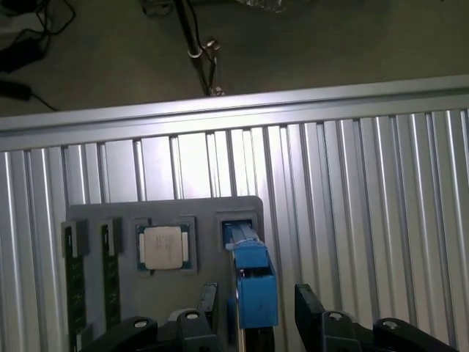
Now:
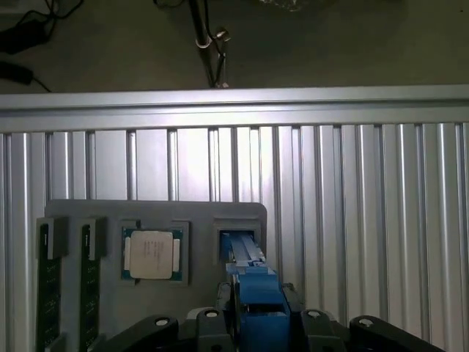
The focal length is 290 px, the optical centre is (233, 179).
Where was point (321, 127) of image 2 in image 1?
[305, 124]
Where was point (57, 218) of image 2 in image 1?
[78, 221]
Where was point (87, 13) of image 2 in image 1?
[80, 27]
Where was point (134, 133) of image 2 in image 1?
[139, 142]
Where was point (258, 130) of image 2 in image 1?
[250, 131]
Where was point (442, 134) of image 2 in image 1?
[414, 124]
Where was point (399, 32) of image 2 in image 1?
[383, 25]
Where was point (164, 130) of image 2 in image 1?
[166, 137]
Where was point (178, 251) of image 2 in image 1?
[186, 243]
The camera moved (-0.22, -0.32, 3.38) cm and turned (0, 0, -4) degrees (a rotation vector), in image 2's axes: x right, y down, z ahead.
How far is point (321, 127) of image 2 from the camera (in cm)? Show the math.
Same point in image 1: (305, 124)
Lens distortion: small
Without the rotation = (305, 124) rotated by (0, 0, 4) degrees = (309, 129)
Disparity in x = 309 - 321 = -12 px
Pixels from centre = 309 - 233 = 76 px
Depth = (focal length * move right - pixels from centre * move ahead) / disparity = (290 * (-0.22) - 76 * 3.38) / (-12) = (-63.8 - 256.88) / (-12) = -320.68 / (-12) = 26.7 cm
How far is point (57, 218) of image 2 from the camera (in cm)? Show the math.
Same point in image 1: (78, 221)
Lens distortion: small
Without the rotation = (78, 221) rotated by (0, 0, 4) degrees = (75, 210)
Disparity in x = 75 - 57 = 18 px
Pixels from centre = 75 - 233 = -158 px
Depth = (focal length * move right - pixels from centre * move ahead) / disparity = (290 * (-0.22) - (-158) * 3.38) / 18 = (-63.8 - (-534.04)) / 18 = 470.24 / 18 = 26.1 cm
